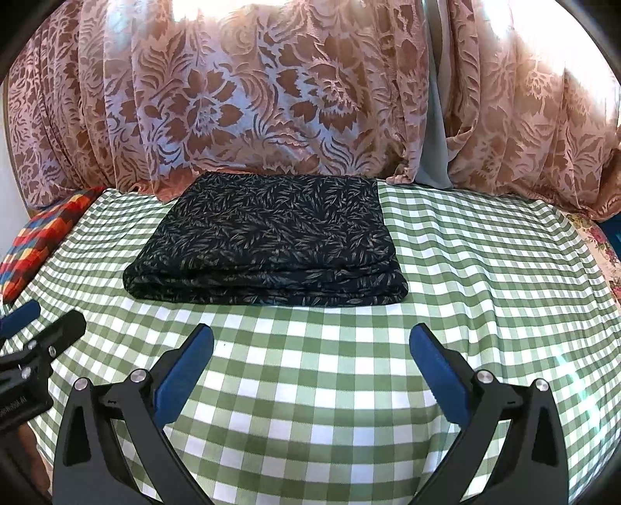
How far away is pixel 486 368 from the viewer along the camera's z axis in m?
0.147

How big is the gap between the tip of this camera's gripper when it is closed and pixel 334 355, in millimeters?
65

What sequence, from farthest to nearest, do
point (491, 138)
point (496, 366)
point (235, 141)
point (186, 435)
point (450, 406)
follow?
point (235, 141), point (491, 138), point (496, 366), point (186, 435), point (450, 406)

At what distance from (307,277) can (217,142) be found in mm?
387

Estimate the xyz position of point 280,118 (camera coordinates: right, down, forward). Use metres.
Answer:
(-0.053, -0.257, 0.376)

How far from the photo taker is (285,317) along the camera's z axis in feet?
0.677

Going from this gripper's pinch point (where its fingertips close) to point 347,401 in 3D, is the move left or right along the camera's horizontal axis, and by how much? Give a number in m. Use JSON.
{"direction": "right", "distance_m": 0.026}

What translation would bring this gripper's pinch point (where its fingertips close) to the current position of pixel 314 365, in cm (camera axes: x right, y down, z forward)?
(0.3, 4.4, 4.2)

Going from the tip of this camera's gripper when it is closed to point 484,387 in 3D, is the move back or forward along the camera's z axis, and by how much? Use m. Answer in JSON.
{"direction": "back", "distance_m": 0.075}

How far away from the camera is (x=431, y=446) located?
0.111m

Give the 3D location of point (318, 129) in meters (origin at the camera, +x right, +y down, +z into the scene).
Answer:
(0.017, -0.236, 0.385)

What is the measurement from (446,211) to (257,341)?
0.335 m

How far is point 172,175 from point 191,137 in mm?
89

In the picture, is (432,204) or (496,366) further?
(432,204)

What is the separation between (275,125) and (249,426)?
44.0 centimetres

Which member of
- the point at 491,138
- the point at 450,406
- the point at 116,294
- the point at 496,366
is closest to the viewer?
the point at 450,406

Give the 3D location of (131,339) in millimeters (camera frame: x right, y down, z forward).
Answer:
(-180, 80, 182)

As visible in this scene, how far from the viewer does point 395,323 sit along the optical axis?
7.79 inches

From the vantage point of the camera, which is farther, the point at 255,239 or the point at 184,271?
the point at 255,239

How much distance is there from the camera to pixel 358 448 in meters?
0.121

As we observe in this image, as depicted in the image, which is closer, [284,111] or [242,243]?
[242,243]

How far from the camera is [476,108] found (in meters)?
0.228

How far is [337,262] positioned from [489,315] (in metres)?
0.166

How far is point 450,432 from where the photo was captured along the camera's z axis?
4.48 inches

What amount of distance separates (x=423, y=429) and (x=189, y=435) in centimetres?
16.8

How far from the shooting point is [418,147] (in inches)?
12.37

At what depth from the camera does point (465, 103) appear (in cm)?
24.1
